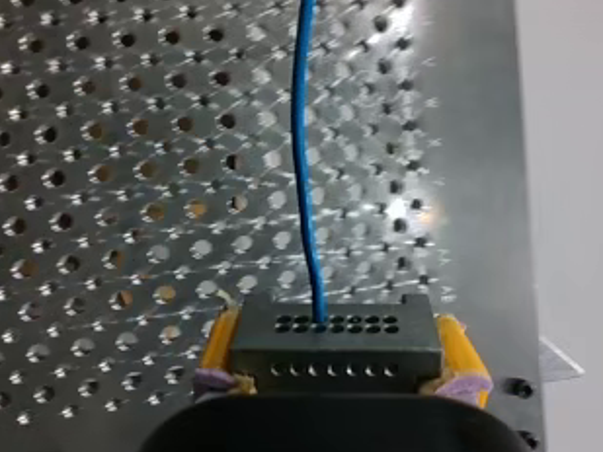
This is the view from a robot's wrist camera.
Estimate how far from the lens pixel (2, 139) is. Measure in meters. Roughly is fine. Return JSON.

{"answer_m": 0.27}

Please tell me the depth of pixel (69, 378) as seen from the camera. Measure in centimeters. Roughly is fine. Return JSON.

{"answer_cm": 28}

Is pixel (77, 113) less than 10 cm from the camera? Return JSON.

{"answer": false}

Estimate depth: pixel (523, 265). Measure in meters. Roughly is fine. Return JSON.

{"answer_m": 0.31}

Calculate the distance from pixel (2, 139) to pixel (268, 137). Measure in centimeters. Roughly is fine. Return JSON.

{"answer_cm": 12}

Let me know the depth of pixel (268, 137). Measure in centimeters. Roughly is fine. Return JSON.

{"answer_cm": 29}

